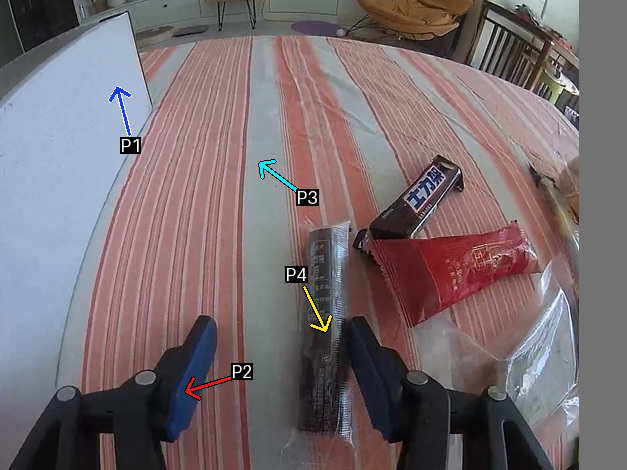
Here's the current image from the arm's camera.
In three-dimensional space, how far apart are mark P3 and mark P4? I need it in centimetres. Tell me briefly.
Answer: That's roughly 11.3 cm.
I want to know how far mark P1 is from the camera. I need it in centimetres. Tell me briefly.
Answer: I'd estimate 15.1 cm.
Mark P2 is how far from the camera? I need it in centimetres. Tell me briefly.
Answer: 7.4 cm, roughly.
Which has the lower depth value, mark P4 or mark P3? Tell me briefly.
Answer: That would be mark P4.
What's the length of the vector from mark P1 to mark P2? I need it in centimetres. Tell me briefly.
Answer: Roughly 19.0 cm in a straight line.
